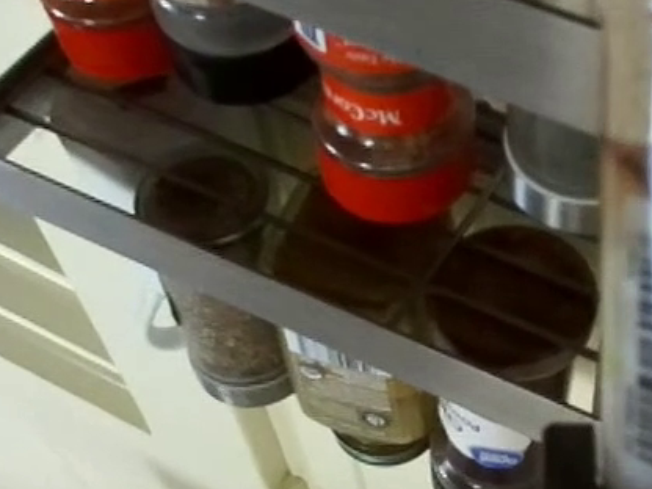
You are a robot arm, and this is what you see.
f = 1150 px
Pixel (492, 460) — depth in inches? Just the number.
14.4
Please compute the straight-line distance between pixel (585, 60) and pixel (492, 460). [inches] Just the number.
7.8
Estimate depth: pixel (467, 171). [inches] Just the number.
12.8
